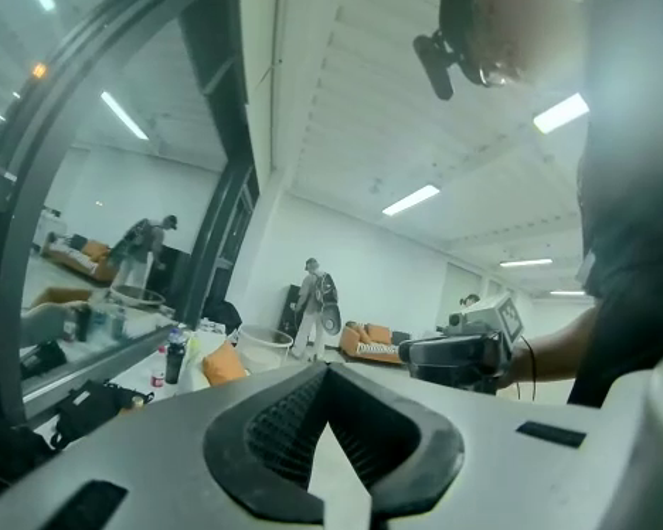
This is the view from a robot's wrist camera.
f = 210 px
Assess if point (285, 126) is at a larger distance from the camera than point (371, 328). No.
Tell me how far into the scene point (193, 322) sits, measured from the camera. Reply in plain English. From the look of it, point (193, 322) is 1.68 m from the camera.
So how far away from us is point (230, 336) in this picture? Reply in plain English. Looking through the camera, point (230, 336) is about 2.08 m away.
What is the depth value of point (143, 156)? Reply in plain English. The distance from the camera to point (143, 156) comes out to 3.30 m.
Compute the depth of point (281, 207) in camera coordinates. Reply in plain English. The camera is separated from point (281, 207) by 3.89 m.
Is point (218, 305) less than 1 m away from where the picture was taken? No.
